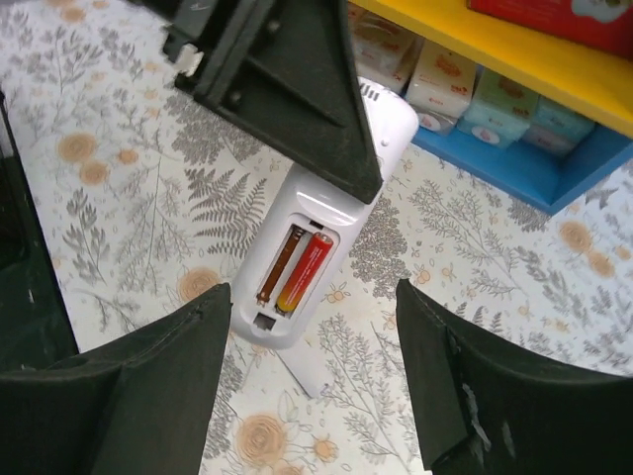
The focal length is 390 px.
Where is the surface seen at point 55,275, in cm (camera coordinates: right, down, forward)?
(-24.4, 3.2, 36.0)

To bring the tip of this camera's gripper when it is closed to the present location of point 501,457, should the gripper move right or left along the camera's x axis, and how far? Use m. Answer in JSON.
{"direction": "right", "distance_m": 0.034}

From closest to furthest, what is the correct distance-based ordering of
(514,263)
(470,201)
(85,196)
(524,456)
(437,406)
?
(524,456), (437,406), (85,196), (514,263), (470,201)

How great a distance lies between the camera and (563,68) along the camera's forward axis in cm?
35.5

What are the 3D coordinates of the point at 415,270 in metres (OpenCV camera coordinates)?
(0.104, 0.030, 0.407)

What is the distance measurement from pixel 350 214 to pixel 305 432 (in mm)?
230

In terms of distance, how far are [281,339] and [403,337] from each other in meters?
0.080

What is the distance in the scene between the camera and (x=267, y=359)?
0.351 metres

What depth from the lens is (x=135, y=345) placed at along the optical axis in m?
0.086

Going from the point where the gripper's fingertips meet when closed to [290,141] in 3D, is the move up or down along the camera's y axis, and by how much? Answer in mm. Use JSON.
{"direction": "up", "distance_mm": 61}

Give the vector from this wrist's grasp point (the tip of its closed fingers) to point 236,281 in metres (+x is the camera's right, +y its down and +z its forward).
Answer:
(-0.039, 0.001, 0.046)

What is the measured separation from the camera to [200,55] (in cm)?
13.5

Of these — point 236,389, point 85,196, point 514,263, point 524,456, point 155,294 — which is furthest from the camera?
point 514,263

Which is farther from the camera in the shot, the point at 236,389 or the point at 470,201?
the point at 470,201

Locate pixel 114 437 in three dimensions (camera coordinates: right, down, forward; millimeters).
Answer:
(-34, 33, 65)

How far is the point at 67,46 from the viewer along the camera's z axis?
0.481 meters

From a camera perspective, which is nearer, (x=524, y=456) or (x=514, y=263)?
(x=524, y=456)

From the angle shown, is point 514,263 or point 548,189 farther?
point 548,189

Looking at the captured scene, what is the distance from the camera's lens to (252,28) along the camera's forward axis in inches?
5.36

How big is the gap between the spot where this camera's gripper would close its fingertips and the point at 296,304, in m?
0.045

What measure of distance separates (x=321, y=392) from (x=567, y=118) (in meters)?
0.405

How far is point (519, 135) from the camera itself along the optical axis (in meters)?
0.439

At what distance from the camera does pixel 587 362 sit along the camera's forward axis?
0.387m

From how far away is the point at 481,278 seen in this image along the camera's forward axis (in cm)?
41.2

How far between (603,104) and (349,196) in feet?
0.995

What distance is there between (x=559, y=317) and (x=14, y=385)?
1.531 feet

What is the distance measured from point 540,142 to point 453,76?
0.465 feet
